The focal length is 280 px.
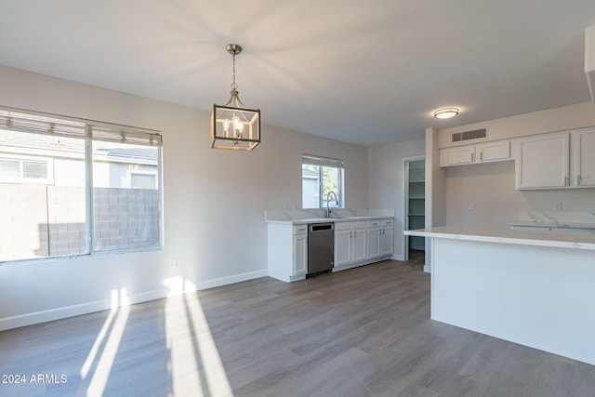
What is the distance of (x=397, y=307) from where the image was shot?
3.29 metres

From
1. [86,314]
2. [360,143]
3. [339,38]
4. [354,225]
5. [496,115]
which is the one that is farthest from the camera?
[360,143]

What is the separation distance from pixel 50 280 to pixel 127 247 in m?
0.75

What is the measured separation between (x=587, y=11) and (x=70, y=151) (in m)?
4.66

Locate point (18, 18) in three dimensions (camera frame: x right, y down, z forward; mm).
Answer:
(-1969, -1271, 2006)

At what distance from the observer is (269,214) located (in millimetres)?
4727

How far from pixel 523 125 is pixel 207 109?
4.52m

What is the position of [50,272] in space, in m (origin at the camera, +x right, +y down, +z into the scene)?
(-2.55, 0.77, 2.94)

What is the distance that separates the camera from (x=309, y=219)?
4.89 metres

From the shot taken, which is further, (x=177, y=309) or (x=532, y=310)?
(x=177, y=309)

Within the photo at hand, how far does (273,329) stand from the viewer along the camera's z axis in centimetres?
272

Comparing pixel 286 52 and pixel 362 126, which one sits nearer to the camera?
pixel 286 52

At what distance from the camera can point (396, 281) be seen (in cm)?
434

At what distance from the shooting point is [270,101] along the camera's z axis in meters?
3.62

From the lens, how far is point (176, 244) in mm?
3729

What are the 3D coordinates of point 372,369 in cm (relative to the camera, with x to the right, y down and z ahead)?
(55, 125, 207)

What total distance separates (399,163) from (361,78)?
3.35m

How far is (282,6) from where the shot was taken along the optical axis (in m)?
1.88

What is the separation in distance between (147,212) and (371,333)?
9.70 ft

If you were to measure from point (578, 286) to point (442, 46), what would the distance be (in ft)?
7.20

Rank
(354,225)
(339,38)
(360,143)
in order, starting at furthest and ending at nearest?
(360,143) > (354,225) > (339,38)

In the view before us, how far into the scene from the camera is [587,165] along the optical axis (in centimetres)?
371
